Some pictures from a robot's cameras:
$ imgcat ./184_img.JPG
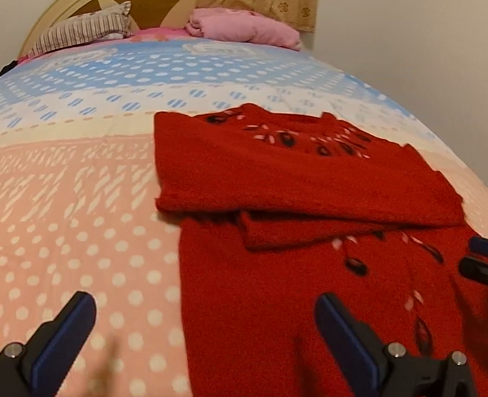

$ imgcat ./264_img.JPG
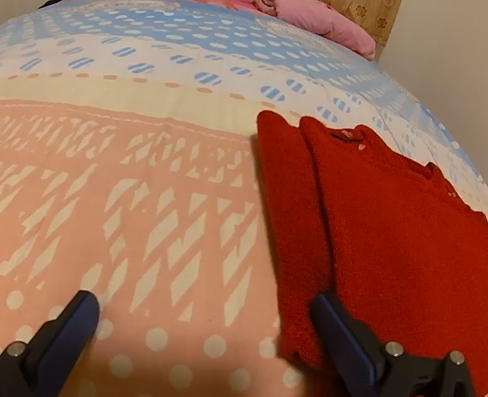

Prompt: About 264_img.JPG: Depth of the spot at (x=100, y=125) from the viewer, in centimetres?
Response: 16.8 cm.

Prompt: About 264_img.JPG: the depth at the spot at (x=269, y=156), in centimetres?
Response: 16.6 cm.

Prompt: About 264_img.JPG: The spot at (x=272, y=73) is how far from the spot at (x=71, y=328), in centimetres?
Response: 35.8 cm.

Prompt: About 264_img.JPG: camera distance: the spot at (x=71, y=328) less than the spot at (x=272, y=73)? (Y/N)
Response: Y.

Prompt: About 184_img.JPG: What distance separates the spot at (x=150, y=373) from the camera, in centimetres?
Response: 11.5 cm.

